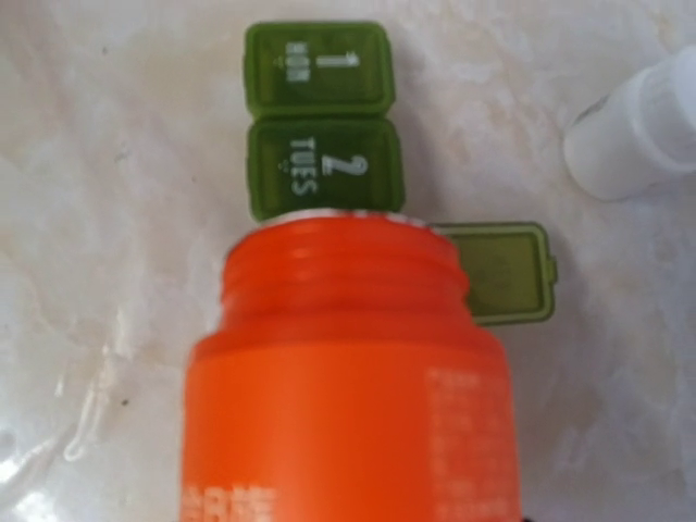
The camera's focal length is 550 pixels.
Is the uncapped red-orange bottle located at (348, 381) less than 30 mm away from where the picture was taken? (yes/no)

no

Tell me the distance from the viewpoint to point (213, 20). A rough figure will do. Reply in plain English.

About 170 mm from the camera.

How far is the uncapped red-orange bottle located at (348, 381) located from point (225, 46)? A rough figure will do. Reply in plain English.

It's about 140 mm.

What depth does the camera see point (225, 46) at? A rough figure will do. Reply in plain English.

Approximately 169 mm.

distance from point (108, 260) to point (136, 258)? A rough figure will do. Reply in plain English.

Close to 9 mm.

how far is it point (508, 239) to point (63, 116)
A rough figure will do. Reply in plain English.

140 mm

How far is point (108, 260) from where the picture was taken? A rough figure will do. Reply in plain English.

Depth: 156 mm.

